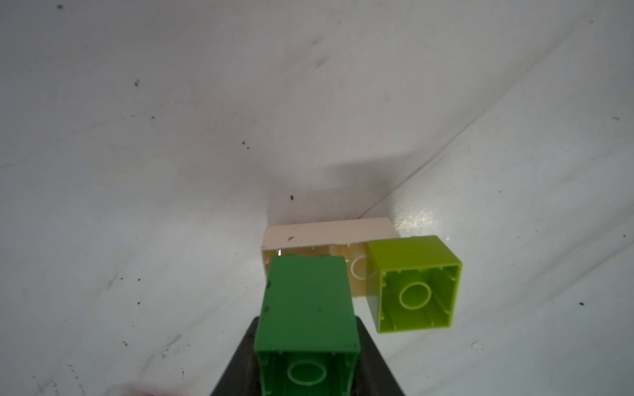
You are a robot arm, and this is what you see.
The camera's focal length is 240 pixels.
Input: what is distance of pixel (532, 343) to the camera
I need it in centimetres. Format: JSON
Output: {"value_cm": 17.5}
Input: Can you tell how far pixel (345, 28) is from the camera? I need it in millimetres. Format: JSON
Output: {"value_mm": 97}
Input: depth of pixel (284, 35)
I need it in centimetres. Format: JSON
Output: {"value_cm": 9.6}
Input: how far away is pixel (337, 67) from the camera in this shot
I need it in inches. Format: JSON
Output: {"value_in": 4.0}
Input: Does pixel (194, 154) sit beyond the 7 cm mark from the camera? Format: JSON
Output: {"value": true}
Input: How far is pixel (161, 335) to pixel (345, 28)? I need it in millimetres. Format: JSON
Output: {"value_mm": 190}
